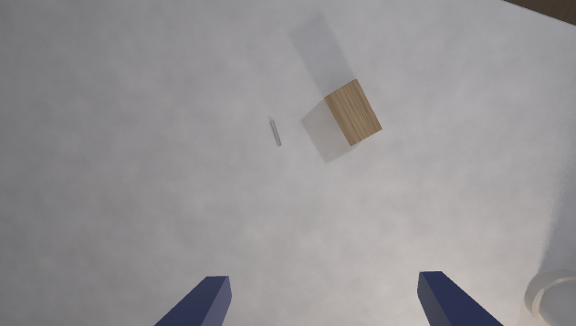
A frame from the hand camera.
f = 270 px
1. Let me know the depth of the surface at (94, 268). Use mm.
around 452 millimetres
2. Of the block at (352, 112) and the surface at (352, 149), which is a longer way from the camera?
the surface at (352, 149)
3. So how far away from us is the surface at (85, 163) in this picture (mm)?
around 406 millimetres
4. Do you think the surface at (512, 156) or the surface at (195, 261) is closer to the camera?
the surface at (512, 156)
